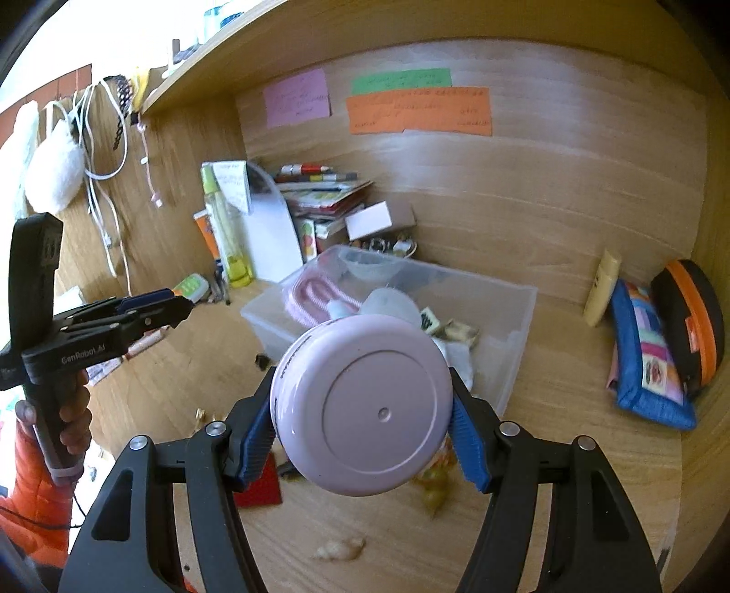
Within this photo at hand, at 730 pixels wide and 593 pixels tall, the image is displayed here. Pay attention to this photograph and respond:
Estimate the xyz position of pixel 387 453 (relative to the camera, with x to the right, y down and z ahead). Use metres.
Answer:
(0.008, 0.045, 0.077)

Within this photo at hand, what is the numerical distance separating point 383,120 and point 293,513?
45.7cm

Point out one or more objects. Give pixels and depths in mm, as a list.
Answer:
- round pink tin (361, 406): 75 mm

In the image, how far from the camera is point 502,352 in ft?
0.900

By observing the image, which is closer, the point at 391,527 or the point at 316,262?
the point at 391,527

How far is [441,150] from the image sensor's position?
31.9 centimetres

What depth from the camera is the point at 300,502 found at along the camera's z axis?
0.179m

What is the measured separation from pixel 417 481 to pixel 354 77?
0.477 metres

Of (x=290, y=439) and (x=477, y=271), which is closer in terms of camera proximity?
(x=290, y=439)

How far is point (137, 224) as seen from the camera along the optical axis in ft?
1.142

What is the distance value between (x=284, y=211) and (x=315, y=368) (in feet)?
1.062

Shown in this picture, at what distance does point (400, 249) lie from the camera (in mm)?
366

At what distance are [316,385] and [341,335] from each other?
0.015m

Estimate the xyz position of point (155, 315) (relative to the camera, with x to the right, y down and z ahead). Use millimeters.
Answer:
(-142, 9, 158)

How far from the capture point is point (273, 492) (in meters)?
0.185

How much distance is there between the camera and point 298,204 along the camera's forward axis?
1.170ft

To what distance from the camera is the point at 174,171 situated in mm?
378

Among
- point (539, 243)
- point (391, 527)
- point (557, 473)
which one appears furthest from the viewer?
point (539, 243)
